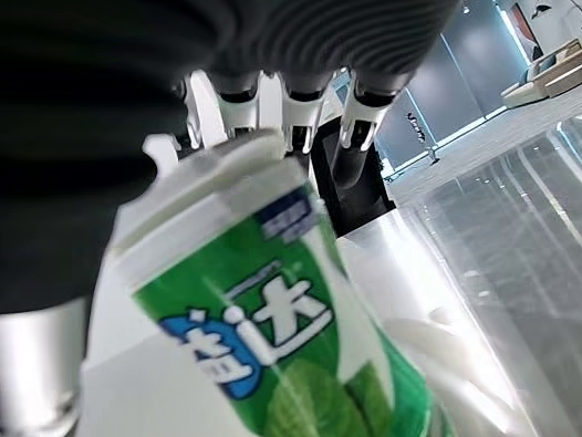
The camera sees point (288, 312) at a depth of eight centimetres.
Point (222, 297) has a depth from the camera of eight centimetres.
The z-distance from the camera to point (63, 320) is six centimetres.
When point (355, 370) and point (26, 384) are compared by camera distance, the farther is point (355, 370).
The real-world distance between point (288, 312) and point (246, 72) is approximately six centimetres.
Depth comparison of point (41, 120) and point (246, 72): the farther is point (246, 72).
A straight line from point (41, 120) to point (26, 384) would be four centimetres long.
